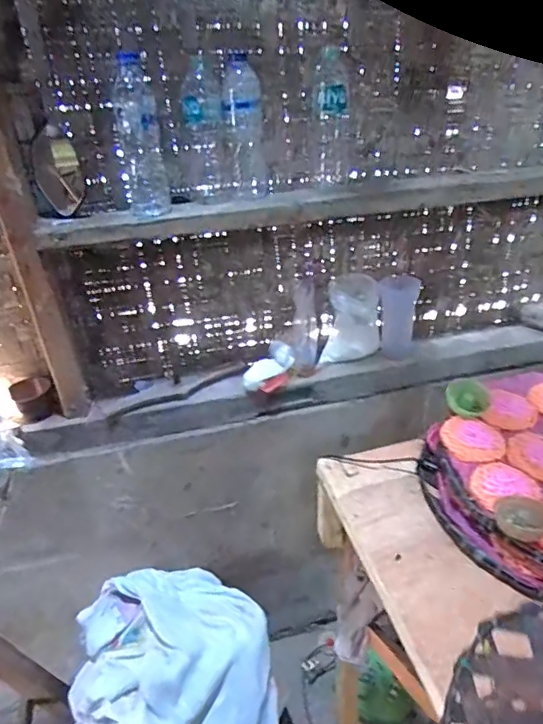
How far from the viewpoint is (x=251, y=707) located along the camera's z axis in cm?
105.3

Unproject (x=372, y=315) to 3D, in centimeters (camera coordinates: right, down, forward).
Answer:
(21.6, -9.9, 109.5)

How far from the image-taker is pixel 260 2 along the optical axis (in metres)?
0.832

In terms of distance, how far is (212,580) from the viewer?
1.224 m

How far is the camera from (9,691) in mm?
1192

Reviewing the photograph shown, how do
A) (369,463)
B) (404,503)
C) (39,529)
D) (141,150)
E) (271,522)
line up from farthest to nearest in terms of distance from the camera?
(271,522) → (39,529) → (141,150) → (369,463) → (404,503)

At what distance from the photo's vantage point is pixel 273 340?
1.105m

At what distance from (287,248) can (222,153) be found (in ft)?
0.740

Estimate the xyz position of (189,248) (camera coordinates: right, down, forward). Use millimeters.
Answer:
(-156, -216, 977)

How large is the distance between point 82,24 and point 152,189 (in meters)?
0.254

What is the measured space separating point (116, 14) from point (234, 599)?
45.65 inches

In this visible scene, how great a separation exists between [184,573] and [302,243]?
31.70 inches

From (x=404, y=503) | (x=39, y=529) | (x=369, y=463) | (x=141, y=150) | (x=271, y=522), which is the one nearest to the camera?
(x=404, y=503)

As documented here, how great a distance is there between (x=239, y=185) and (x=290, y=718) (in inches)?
48.90

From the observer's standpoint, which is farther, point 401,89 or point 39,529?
point 39,529

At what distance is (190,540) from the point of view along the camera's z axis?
1181 mm

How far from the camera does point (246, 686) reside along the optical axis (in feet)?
3.478

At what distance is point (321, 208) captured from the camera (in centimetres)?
92.2

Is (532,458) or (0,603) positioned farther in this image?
(0,603)

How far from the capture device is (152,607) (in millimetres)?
1115

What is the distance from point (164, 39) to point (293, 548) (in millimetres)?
1137

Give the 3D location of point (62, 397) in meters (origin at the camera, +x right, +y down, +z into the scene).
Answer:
(-0.400, 0.068, 0.980)
